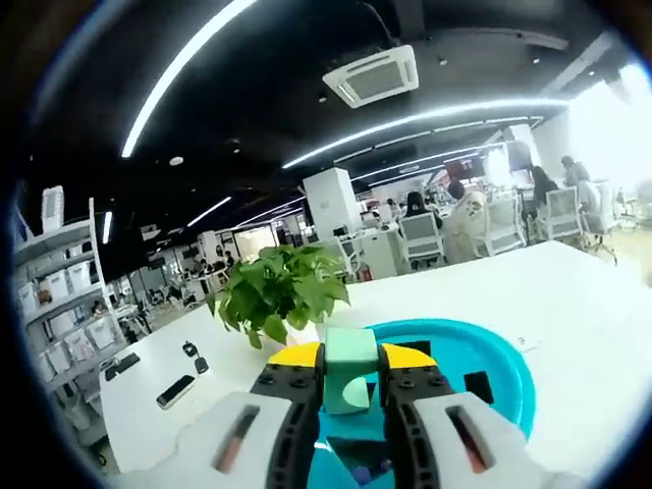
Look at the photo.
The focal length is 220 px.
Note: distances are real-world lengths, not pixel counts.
Input: What's the spatial distance between pixel x=199, y=92 and pixel x=358, y=158?
Output: It comes to 13.9 ft.
Input: What depth would a depth sensor at the camera report for pixel x=186, y=330?
Output: Pixel x=186, y=330 sits about 3.0 ft away.
Input: Estimate depth: pixel x=505, y=138.
Output: Somewhere near 12.2 ft.
Input: Based on this photo, what's the distance between pixel x=338, y=342 and pixel x=186, y=330?
Output: They're about 4.1 ft apart.
Input: Relative to the camera, is pixel x=414, y=354 farther off than pixel x=358, y=158?
Output: no
Input: I need to know: is pixel x=199, y=92 nearer the camera than pixel x=338, y=342 is?
Output: no
Input: Could you work out the distance between pixel x=211, y=241 and pixel x=505, y=138?
Output: Estimated: 27.0 ft.
